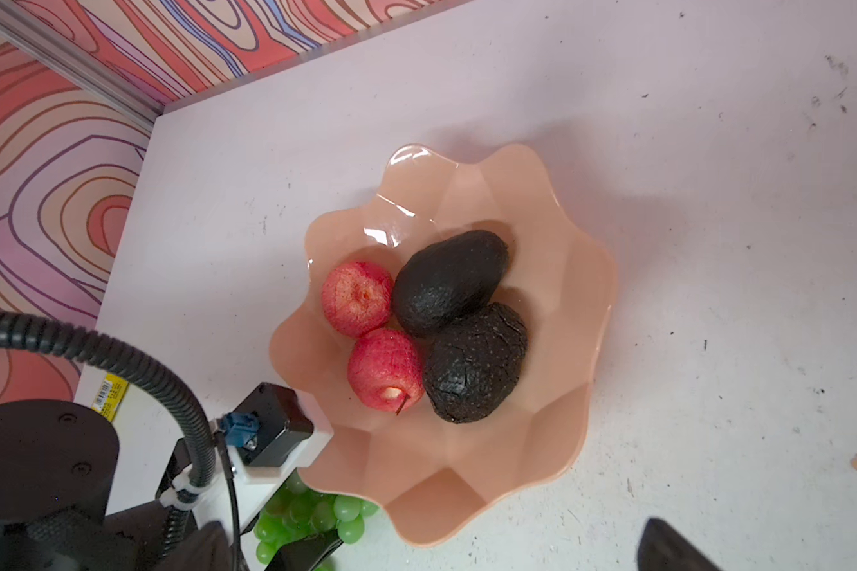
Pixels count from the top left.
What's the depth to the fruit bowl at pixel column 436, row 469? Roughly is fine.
Close to 0.30 meters.

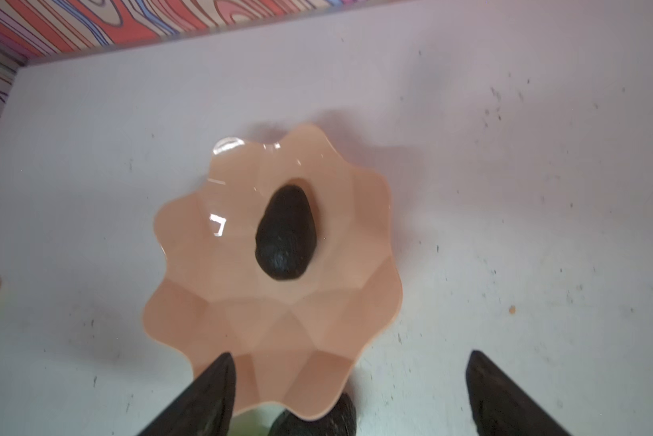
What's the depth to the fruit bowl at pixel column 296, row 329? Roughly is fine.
Close to 0.27 meters.

